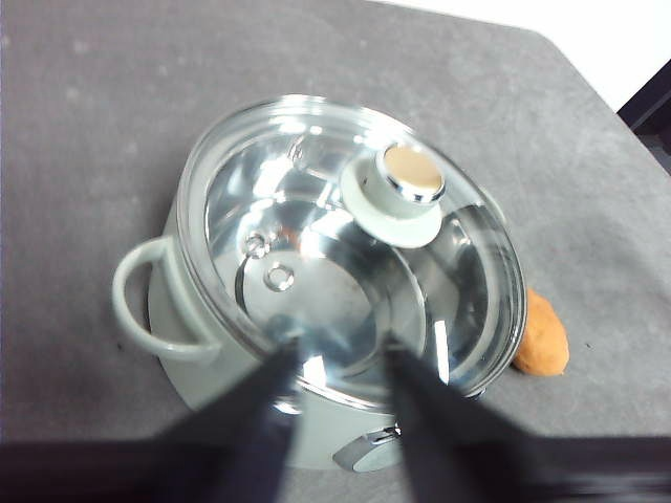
Q1. How far must the jaws travel forward to reach the level of the lid @ 346,245?
A1. 12.1 inches

Q2. What's the sideways correction so the jaws line up with the lid @ 346,245?
A2. right 0.1 inches

